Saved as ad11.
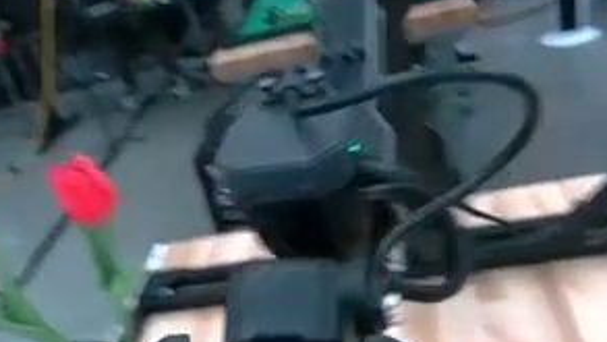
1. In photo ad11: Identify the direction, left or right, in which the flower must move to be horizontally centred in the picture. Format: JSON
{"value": "right"}
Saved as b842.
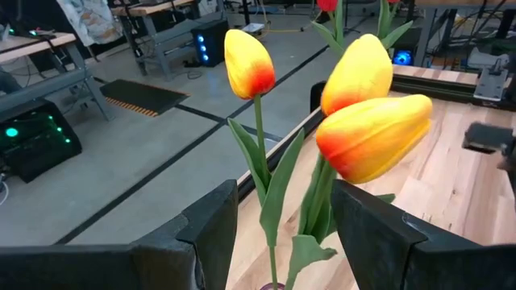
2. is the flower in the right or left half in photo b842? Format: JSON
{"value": "right"}
